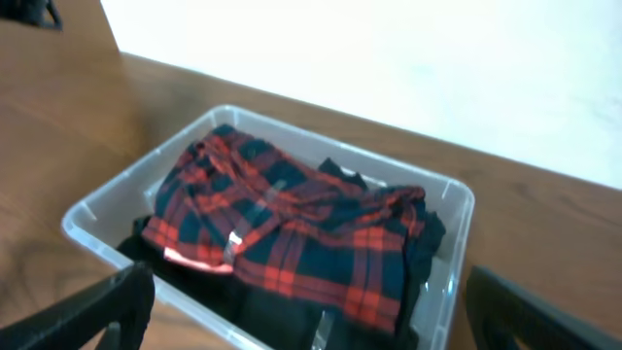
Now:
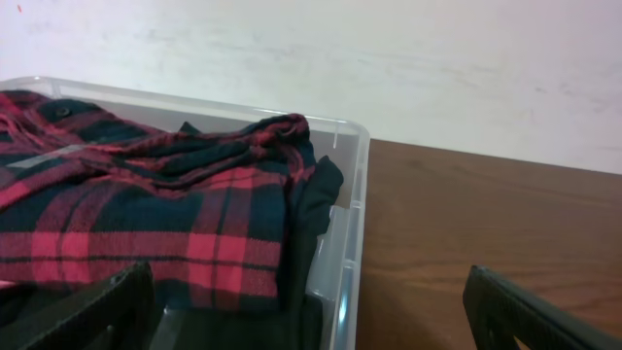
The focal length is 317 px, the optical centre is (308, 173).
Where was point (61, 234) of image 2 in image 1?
[279, 270]
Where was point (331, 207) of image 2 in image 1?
[433, 258]
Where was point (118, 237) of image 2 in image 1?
[308, 278]
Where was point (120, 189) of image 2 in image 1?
[304, 240]
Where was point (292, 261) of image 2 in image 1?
[403, 304]
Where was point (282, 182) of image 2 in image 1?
[401, 244]
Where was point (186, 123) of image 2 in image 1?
[328, 159]
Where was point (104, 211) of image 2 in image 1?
[300, 259]
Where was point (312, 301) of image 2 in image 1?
[413, 333]
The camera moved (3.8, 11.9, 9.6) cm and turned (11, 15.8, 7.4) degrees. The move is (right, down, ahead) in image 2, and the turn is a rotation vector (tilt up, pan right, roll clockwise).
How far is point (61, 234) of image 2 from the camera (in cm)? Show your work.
Match in image 1: (279, 270)
Lens distortion: small
Corrected for the turn = (279, 270) rotated by (-11, -15.8, -7.4) degrees = (199, 361)
Shift in x = 199 - 61 = 138 px
Pixels from centre = 199 - 308 = -109 px
Depth = (focal length * move right - pixels from centre * move ahead) / shift = (317 * 3.8 - (-109) * 9.6) / 138 = (1204.6 - (-1046.4)) / 138 = 2251 / 138 = 16.3 cm
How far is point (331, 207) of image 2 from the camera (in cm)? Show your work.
Match in image 1: (433, 258)
Lens distortion: small
Corrected for the turn = (433, 258) rotated by (-11, -15.8, -7.4) degrees = (358, 307)
Shift in y = 307 - 207 = 100 px
Pixels from centre = 307 - 173 = 134 px
Depth = (focal length * move down - pixels from centre * move ahead) / shift = (317 * 11.9 - 134 * 9.6) / 100 = (3772.3 - 1286.4) / 100 = 2485.9 / 100 = 24.9 cm
